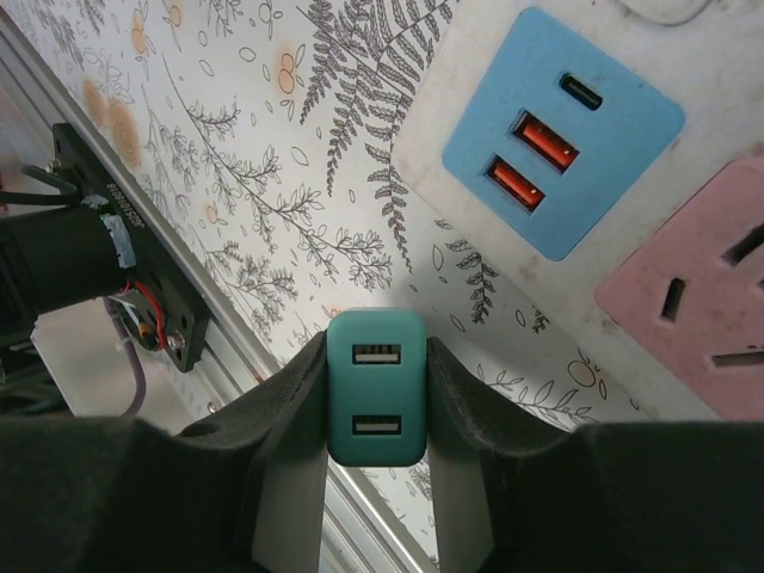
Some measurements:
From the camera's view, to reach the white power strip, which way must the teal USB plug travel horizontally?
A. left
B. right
B. right
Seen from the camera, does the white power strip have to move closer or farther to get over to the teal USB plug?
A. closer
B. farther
B. farther
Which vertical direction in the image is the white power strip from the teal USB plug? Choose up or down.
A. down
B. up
B. up
